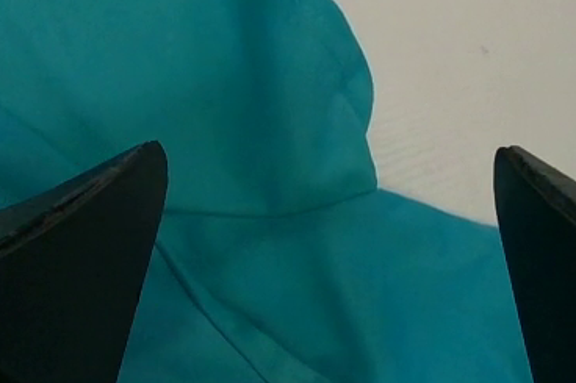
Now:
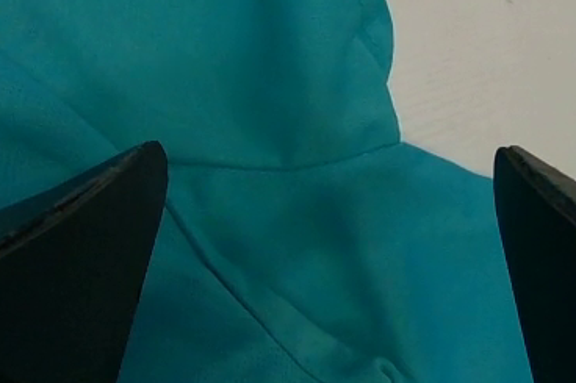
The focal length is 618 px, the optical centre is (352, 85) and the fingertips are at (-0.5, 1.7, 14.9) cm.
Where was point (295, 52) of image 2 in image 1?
[279, 109]
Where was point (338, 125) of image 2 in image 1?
[319, 175]
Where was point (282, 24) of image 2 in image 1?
[268, 83]
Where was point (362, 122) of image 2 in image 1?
[341, 172]
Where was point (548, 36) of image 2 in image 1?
[524, 84]
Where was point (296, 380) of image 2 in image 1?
out of view
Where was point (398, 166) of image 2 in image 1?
[375, 211]
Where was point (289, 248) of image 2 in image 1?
[273, 289]
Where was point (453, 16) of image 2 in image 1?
[431, 68]
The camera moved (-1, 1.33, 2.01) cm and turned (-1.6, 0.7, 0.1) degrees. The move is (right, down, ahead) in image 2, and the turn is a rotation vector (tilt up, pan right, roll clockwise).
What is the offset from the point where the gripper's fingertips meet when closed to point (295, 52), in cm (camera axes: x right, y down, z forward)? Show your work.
Same point in image 1: (279, 109)
Lens distortion: small
Corrected for the turn = (279, 109) rotated by (1.6, -0.7, -0.1) degrees = (271, 92)
Parallax in y = 92 - 52 = 40 px
Pixels from centre = 92 - 85 = 7 px
Depth = (focal length · move down - pixels from centre · move ahead) / parallax = (618 · 1.33 - 7 · 2.01) / 40 = (821.94 - 14.07) / 40 = 807.87 / 40 = 20.2 cm
Right of the camera = (x - centre x) · depth / focal length = (295 - 352) · 20.2 / 618 = -1.9 cm
Down from the camera = (y - centre y) · depth / focal length = (52 - 85) · 20.2 / 618 = -1.1 cm
From the fingertips = (right, down, depth) - fingertips = (-1.9, -1.1, 20.2) - (-0.5, 1.7, 14.9) = (-1.4, -2.8, 5.3) cm
Between the fingers? no
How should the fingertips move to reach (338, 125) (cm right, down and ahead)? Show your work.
Same point in image 1: (319, 175)
Lens distortion: small
Corrected for the turn = (319, 175) rotated by (1.6, -0.7, -0.1) degrees = (312, 158)
Parallax in y = 158 - 125 = 33 px
Pixels from centre = 158 - 85 = 73 px
Depth = (focal length · move down - pixels from centre · move ahead) / parallax = (618 · 1.33 - 73 · 2.01) / 33 = (821.94 - 146.73) / 33 = 675.21 / 33 = 20.5 cm
Right of the camera = (x - centre x) · depth / focal length = (338 - 352) · 20.5 / 618 = -0.5 cm
Down from the camera = (y - centre y) · depth / focal length = (125 - 85) · 20.5 / 618 = 1.3 cm
From the fingertips = (right, down, depth) - fingertips = (-0.5, 1.3, 20.5) - (-0.5, 1.7, 14.9) = (0.0, -0.4, 5.6) cm
Between the fingers? no
